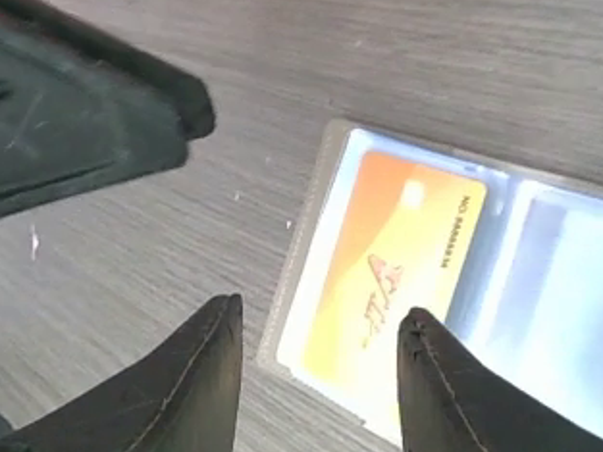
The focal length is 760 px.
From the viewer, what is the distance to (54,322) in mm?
415

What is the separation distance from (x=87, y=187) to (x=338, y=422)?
160 mm

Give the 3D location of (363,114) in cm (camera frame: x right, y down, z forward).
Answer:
(2.4, -4.3, 29.2)

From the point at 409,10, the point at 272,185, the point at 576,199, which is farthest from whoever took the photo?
the point at 272,185

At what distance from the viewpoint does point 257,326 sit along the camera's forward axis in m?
0.314

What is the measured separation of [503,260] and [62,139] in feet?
0.483

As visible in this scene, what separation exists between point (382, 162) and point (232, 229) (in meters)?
0.088

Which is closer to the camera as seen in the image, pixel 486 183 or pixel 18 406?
pixel 486 183

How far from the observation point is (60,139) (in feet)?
0.497

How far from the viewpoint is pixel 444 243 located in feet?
0.809

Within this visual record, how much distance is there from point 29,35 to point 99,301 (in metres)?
0.260

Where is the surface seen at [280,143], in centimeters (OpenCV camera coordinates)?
(-0.9, -3.5, 31.9)

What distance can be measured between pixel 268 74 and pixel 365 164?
78mm

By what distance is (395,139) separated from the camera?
277 millimetres

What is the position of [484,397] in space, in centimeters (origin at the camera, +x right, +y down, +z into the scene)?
(2.3, 2.2, 9.5)

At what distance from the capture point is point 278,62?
1.073 feet

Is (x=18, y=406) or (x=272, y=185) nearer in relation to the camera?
(x=272, y=185)

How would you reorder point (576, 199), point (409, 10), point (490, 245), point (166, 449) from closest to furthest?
1. point (166, 449)
2. point (576, 199)
3. point (490, 245)
4. point (409, 10)

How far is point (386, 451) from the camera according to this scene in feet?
0.869

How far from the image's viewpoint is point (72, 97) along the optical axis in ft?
0.491

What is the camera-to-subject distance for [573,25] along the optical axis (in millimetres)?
239

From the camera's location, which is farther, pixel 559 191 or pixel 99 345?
pixel 99 345
